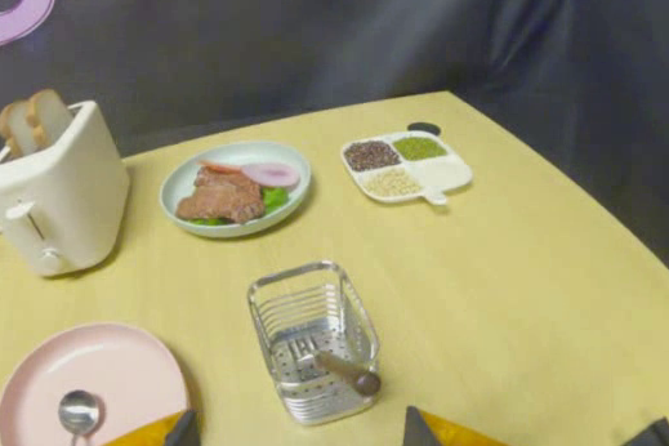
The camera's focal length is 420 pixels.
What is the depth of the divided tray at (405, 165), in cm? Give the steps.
Physical size ~ 17.5 cm
Edges: (346, 163), (472, 172)
Size in the image = sqrt((472 - 346)**2 + (172 - 163)**2) = 126 px
Distance from the camera = focal length * physical size / size in the image = 420 * 17.5 / 126 = 58.3 cm
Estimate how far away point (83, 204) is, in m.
0.433
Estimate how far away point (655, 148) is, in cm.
59.9
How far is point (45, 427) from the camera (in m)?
0.313
